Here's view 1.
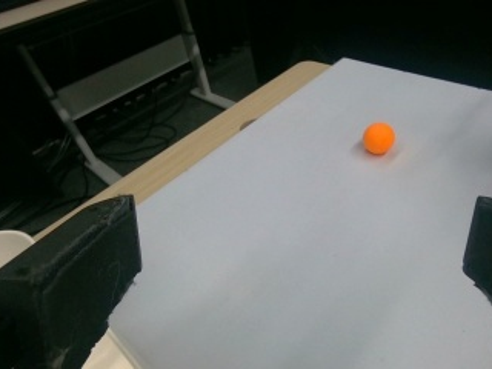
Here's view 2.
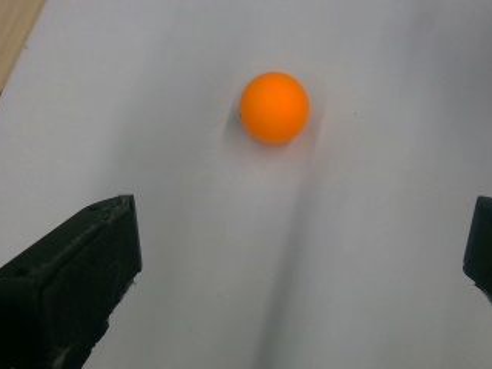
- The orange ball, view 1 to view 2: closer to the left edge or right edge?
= left edge
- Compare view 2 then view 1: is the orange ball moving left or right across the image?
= right
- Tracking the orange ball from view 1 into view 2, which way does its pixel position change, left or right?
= left
